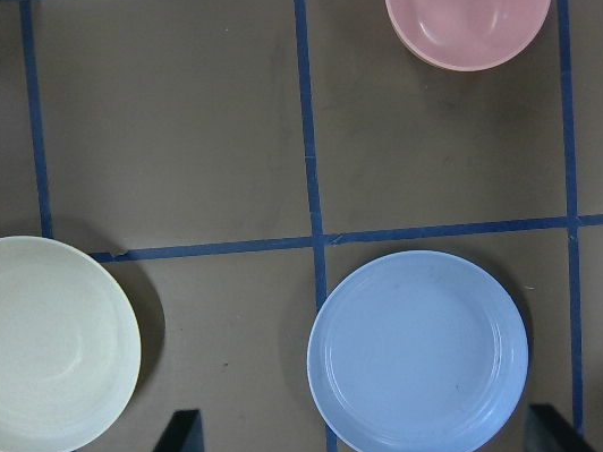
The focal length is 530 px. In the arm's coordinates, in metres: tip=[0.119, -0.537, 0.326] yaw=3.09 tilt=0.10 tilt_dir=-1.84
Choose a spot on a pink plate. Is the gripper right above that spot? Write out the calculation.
Pink plate: pixel (463, 13)
Spot straight below the gripper: (327, 287)
Error right in the image ≈ 0.125 m
Error up in the image ≈ 0.244 m
Image right, in the arm's axes = (cos(yaw), sin(yaw)) = (cos(3.09), sin(3.09)) = (-0.999, 0.052)
Image up, in the arm's axes = (-sin(yaw), cos(yaw)) = (-0.052, -0.999)
Move = error right * image right + error up * image up = 0.125 * (-0.999, 0.052) + 0.244 * (-0.052, -0.999) = (-0.138, -0.237) m
Goal = tip + move = (0.119, -0.537) + (-0.138, -0.237) = (-0.019, -0.774) m
Length of the move = sqrt((-0.138)^2 + (-0.237)^2) = 0.274 m
Lined up (within 0.02 m)? 0.274 >= 0.02, so no
